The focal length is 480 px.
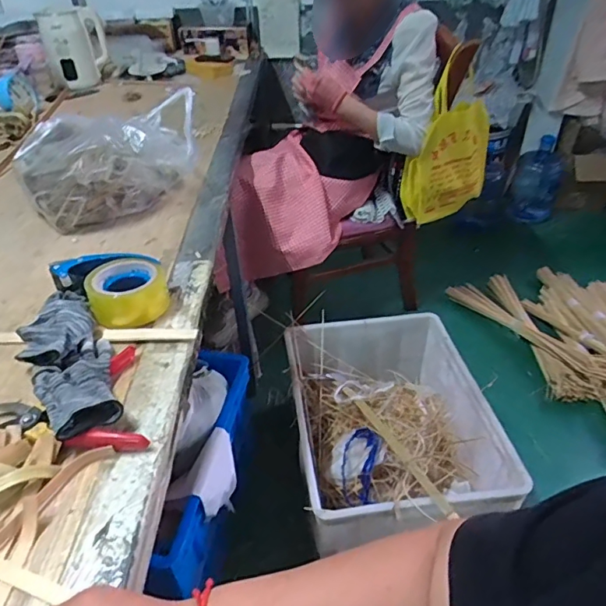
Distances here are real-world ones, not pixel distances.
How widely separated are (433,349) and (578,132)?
1744 millimetres

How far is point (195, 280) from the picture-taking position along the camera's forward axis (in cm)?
75.1

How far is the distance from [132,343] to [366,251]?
3.596 ft

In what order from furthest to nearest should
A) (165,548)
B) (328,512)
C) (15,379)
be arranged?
(328,512), (165,548), (15,379)

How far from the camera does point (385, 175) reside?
4.313 ft

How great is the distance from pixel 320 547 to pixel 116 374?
59.1 cm

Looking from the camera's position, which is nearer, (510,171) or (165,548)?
(165,548)

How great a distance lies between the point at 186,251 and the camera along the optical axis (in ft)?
2.689

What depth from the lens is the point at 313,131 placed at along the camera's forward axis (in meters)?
1.335

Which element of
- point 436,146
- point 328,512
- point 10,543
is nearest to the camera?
point 10,543

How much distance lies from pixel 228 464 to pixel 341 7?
1055 mm

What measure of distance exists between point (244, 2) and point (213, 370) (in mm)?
1472

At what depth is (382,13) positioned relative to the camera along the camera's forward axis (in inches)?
41.52

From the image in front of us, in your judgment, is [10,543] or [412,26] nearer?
[10,543]

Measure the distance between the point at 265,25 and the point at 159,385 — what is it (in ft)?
5.734

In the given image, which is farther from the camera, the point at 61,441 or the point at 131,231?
the point at 131,231

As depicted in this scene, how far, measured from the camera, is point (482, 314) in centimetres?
167.2

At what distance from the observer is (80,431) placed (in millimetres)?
503

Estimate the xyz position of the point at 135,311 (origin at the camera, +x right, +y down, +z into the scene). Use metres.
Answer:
(-0.231, 0.012, 0.669)

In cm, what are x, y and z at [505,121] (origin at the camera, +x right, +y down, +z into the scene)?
(74.2, -66.4, 177.5)

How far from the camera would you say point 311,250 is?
1289 mm

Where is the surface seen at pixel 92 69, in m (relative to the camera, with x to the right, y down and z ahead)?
(-0.679, -0.752, 1.559)

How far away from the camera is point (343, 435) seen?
1142 mm
